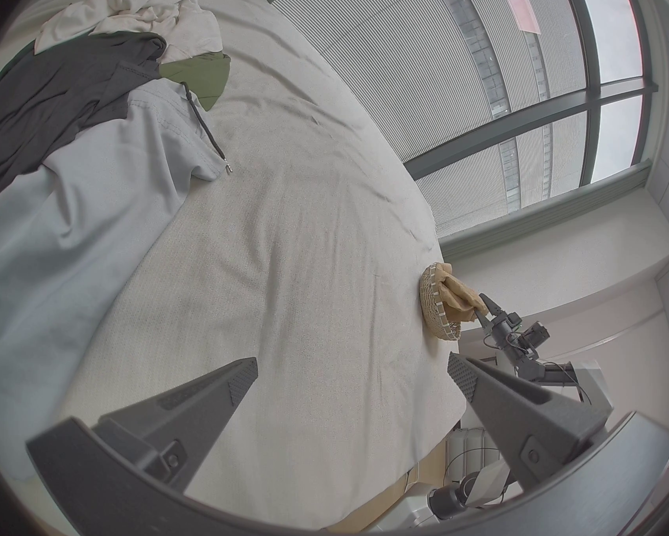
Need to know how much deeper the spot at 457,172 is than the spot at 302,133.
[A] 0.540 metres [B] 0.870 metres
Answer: [B] 0.870 metres
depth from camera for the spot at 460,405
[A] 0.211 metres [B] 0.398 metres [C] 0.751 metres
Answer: [C] 0.751 metres
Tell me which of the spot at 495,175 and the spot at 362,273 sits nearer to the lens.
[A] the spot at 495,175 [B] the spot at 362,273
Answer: [B] the spot at 362,273
